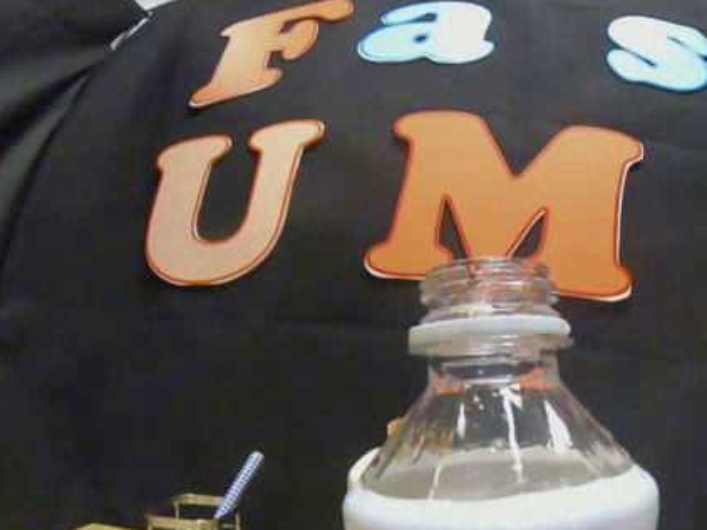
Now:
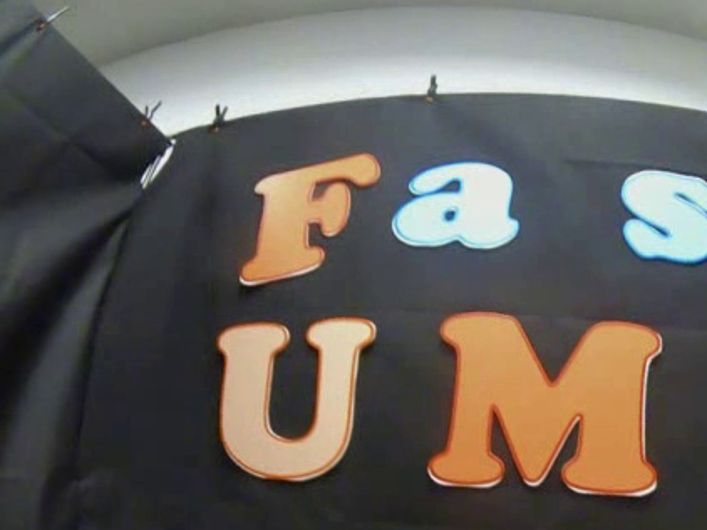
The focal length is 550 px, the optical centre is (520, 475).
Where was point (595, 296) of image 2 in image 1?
[571, 108]
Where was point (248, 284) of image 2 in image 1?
[197, 105]
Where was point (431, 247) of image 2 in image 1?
[396, 62]
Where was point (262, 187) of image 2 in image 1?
[229, 30]
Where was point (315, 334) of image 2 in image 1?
[258, 138]
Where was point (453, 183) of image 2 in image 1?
[428, 15]
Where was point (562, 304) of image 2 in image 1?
[533, 111]
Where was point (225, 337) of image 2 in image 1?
[165, 155]
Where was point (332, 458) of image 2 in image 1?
[258, 255]
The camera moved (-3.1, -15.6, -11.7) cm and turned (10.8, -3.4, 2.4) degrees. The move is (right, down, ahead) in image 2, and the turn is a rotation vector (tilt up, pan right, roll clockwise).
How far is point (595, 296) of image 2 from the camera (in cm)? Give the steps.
Match in image 1: (571, 108)
Lens distortion: too large to triangulate
Estimated depth ≈ 82.9 cm
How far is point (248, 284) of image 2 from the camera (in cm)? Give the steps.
Match in image 1: (197, 105)
Lens distortion: too large to triangulate
Estimated depth ≈ 82.6 cm
